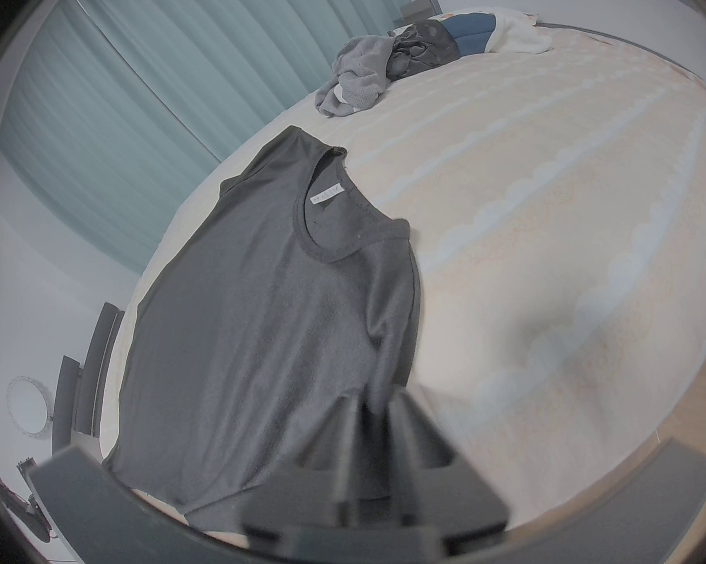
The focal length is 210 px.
Q: What's the range from the camera to pixel x=327, y=270? (in centimeters) Digits only.
A: 17.8
Q: What's the range from the camera to pixel x=468, y=398? (in centimeters) Digits only.
A: 7.7
Q: What's the range from the camera to pixel x=542, y=315? (in centimeters) Digits only.
A: 7.4
Q: What's the range from the camera to pixel x=296, y=191? (in centimeters) Digits only.
A: 26.4
Q: What's the range from the camera to pixel x=364, y=347? (in centimeters) Digits only.
A: 13.1
Q: What's the range from the camera to pixel x=524, y=173? (in centimeters) Digits only.
A: 10.9
Q: How far off is pixel x=259, y=280 from whoever took this picture? (in centimeters) Digits only.
A: 22.3
